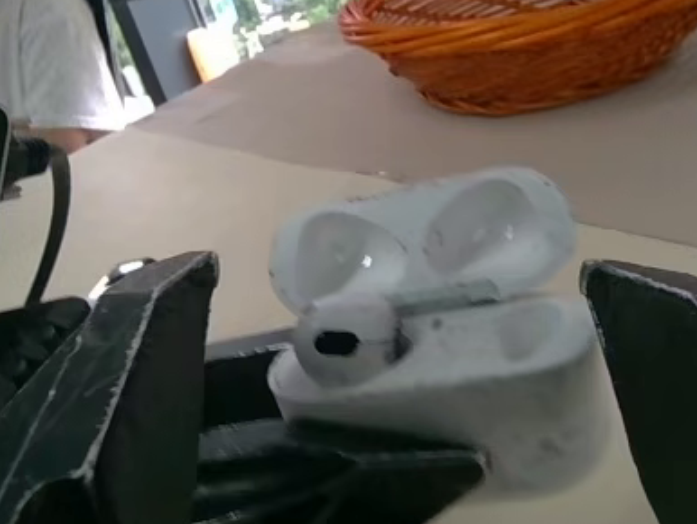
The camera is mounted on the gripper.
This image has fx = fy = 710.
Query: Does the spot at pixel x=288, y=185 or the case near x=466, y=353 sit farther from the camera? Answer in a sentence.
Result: Measured from the camera, the farther of the spot at pixel x=288, y=185 and the case near x=466, y=353 is the spot at pixel x=288, y=185.
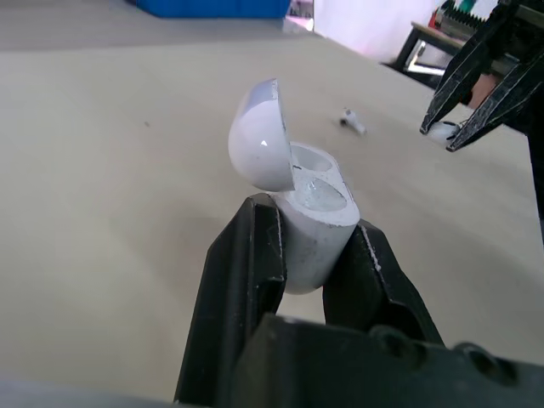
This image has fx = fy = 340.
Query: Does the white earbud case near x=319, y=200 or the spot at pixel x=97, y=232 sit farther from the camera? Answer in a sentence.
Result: Measured from the camera, the farther of the white earbud case near x=319, y=200 and the spot at pixel x=97, y=232 is the spot at pixel x=97, y=232.
